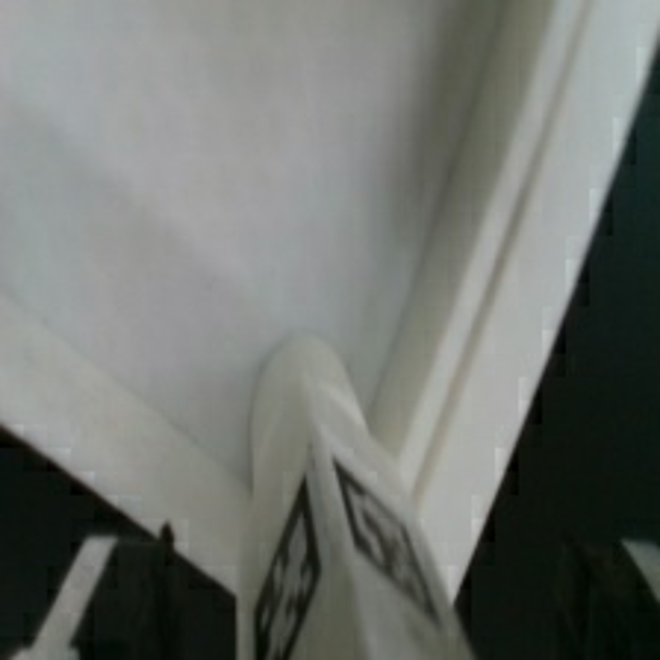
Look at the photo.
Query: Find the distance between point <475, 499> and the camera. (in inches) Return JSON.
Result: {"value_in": 5.3}
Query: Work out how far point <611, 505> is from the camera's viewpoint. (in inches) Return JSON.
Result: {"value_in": 7.3}
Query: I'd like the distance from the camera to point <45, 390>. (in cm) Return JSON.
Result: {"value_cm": 11.9}
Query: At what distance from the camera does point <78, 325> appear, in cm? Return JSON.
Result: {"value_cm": 13.5}
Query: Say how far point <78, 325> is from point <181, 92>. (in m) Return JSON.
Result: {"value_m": 0.048}
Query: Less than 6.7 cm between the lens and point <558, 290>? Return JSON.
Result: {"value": false}
